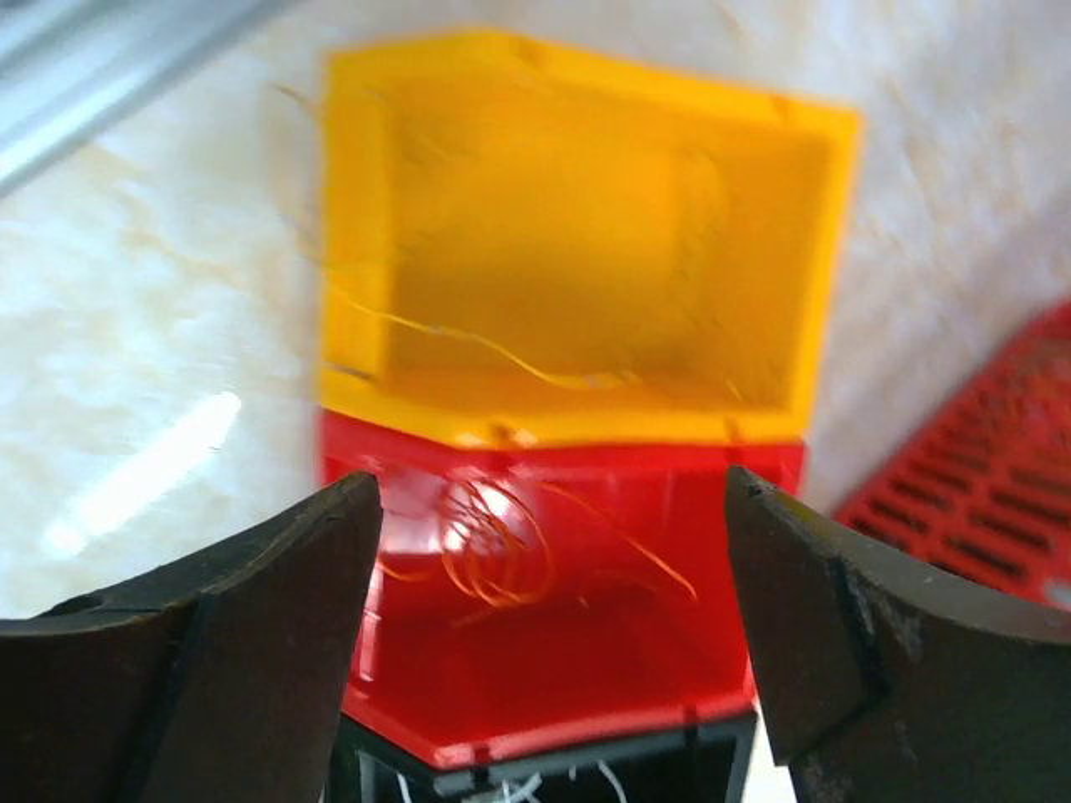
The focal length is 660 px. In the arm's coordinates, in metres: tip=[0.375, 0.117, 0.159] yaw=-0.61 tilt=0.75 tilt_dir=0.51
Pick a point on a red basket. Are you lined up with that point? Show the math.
Red basket: pixel (466, 685)
Going straight down, the gripper lands at: (476, 424)
Error right in the picture ≈ 0.001 m
Error up in the picture ≈ -0.116 m
Picture right, in the arm's axes = (cos(yaw), sin(yaw)) = (cos(-0.61), sin(-0.61)) = (0.820, -0.573)
Picture up, in the arm's axes = (-sin(yaw), cos(yaw)) = (0.573, 0.820)
Move = error right · picture right + error up · picture up = 0.001 · (0.820, -0.573) + (-0.116) · (0.573, 0.820) = (-0.066, -0.096) m
New position = tip + move = (0.375, 0.117) + (-0.066, -0.096) = (0.309, 0.021) m
Distance to move = √((-0.066)² + (-0.096)²) = 0.116 m
Lined up (within 0.02 m)? 0.116 ≥ 0.02, so no
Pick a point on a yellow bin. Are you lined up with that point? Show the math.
Yellow bin: pixel (581, 243)
Going straight down, the gripper lands at: (476, 424)
Error right in the picture ≈ 0.067 m
Error up in the picture ≈ 0.058 m
Picture right, in the arm's axes = (cos(yaw), sin(yaw)) = (cos(-0.61), sin(-0.61)) = (0.820, -0.573)
Picture up, in the arm's axes = (-sin(yaw), cos(yaw)) = (0.573, 0.820)
Move = error right · picture right + error up · picture up = 0.067 · (0.820, -0.573) + 0.058 · (0.573, 0.820) = (0.088, 0.009) m
New position = tip + move = (0.375, 0.117) + (0.088, 0.009) = (0.463, 0.126) m
Distance to move = √(0.088² + 0.009²) = 0.088 m
Lined up (within 0.02 m)? 0.088 ≥ 0.02, so no
